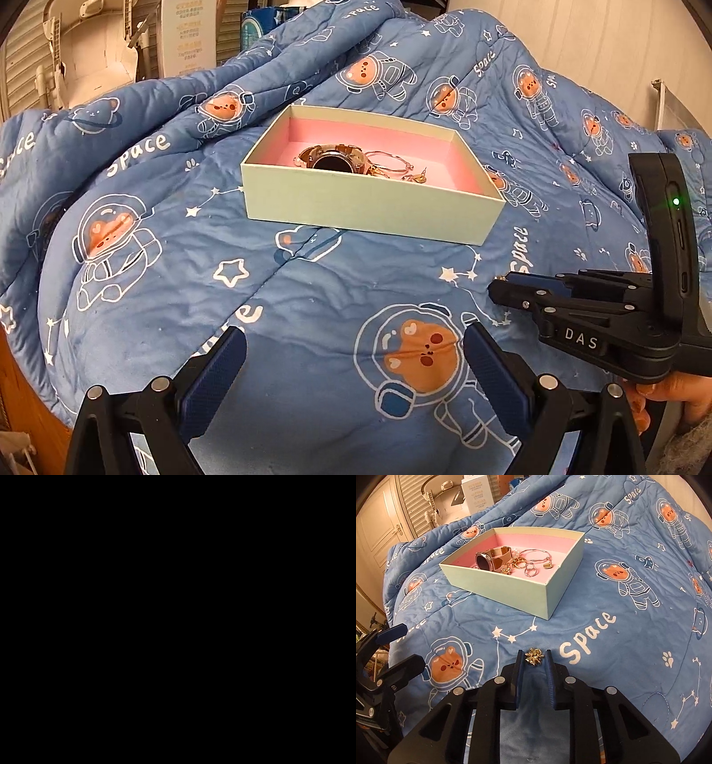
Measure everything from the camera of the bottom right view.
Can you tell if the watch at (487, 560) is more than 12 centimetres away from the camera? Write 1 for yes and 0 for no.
1
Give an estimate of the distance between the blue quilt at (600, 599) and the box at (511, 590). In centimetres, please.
Approx. 10.5 centimetres.
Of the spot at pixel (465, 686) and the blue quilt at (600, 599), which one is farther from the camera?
The blue quilt at (600, 599).
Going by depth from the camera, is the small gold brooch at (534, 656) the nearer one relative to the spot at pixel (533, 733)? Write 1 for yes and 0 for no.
0
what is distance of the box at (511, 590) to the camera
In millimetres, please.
Approx. 134 millimetres.
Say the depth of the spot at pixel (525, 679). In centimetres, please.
Approx. 11.1 centimetres.
